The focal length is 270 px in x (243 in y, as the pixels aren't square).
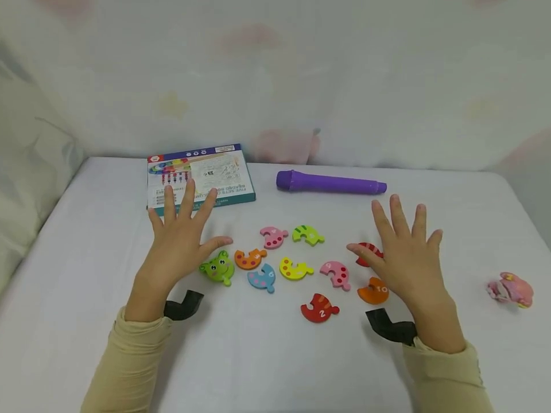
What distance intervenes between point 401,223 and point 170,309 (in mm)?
362

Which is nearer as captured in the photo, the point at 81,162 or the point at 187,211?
the point at 187,211

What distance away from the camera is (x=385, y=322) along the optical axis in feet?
1.246

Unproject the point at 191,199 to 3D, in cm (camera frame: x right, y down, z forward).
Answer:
(-12.9, -1.3, 40.1)

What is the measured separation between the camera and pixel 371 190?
0.606m

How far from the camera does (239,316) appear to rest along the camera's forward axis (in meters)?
0.446

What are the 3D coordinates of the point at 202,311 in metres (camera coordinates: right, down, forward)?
(-0.122, 0.195, 0.443)

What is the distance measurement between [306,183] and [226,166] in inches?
7.29

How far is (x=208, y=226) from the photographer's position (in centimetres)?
55.8

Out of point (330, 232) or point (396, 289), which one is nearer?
point (396, 289)

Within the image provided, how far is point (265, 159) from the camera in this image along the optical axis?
0.681 m

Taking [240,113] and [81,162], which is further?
[81,162]

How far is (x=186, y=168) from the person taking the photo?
59.9cm

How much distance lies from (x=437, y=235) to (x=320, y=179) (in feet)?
0.817

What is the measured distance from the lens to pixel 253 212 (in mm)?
575

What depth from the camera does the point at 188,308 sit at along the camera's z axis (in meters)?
0.377

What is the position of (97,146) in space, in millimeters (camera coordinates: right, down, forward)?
(-429, -160, 611)

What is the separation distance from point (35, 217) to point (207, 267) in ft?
1.261

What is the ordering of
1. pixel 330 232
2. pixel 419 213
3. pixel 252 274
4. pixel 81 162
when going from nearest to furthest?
pixel 419 213 < pixel 252 274 < pixel 330 232 < pixel 81 162

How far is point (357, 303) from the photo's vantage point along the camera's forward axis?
47.7 centimetres

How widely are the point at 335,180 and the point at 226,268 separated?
308 mm

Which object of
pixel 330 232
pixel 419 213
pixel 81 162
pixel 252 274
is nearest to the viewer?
pixel 419 213

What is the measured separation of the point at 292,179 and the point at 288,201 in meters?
0.054
